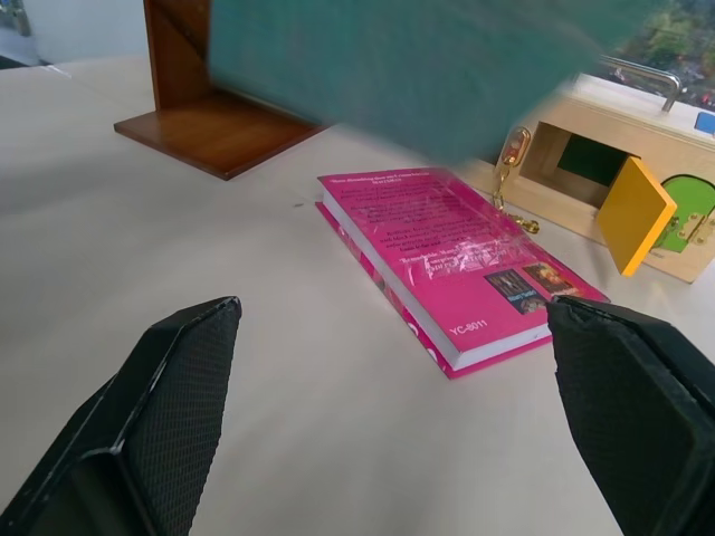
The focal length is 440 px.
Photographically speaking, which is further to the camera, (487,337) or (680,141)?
(680,141)

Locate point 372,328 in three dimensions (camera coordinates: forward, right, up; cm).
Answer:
(31.4, 1.4, -4.3)

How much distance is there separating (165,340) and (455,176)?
42.5cm

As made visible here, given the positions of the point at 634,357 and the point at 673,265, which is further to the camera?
the point at 673,265

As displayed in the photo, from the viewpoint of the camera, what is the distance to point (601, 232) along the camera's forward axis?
1.429 feet

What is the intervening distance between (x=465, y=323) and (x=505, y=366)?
0.146ft

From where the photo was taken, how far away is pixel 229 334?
0.316 feet

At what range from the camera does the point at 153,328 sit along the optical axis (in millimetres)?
77

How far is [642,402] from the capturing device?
6.6cm

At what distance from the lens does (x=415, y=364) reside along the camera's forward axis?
29.5 centimetres

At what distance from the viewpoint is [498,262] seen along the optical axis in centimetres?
35.6

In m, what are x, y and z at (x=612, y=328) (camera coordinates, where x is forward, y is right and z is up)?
(0.076, 0.045, -0.011)

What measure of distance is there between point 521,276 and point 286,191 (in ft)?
0.764

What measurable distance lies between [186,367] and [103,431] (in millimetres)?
17

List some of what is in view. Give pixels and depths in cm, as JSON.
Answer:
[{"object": "pale wooden box", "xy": [627, 168], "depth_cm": 39.3}]

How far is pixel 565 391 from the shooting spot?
0.297 ft

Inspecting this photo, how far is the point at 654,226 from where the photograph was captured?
33.6 cm

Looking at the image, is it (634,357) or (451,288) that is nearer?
(634,357)
